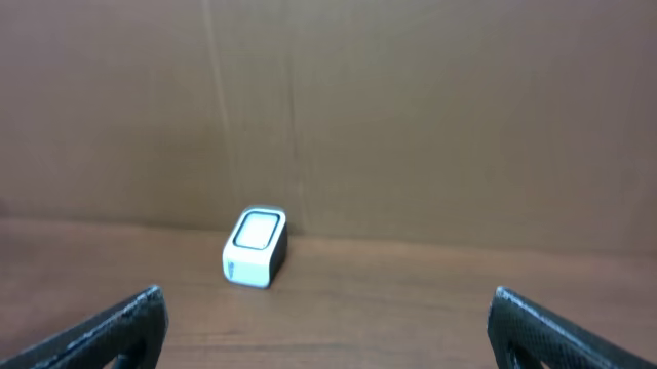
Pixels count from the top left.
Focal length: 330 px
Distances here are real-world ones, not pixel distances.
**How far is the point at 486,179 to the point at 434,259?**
17.4 cm.

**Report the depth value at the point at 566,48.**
49.3 cm.

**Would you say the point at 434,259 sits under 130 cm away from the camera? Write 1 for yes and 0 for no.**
1

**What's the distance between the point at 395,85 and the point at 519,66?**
19.1 cm.

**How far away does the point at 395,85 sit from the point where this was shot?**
55.9 cm.

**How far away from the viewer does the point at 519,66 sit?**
51.4 cm.

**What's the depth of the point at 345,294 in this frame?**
55.3 cm.

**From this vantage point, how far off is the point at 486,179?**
59.5 cm.

